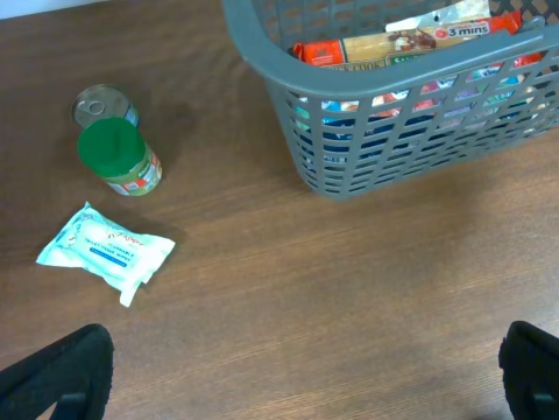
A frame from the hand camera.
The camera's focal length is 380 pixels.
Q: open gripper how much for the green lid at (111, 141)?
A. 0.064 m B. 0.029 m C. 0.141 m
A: A. 0.064 m
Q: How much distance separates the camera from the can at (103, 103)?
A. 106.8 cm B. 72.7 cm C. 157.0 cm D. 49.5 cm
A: D. 49.5 cm
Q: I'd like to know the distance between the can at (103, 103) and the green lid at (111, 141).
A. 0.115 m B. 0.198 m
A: A. 0.115 m
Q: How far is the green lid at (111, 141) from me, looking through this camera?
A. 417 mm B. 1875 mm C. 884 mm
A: A. 417 mm
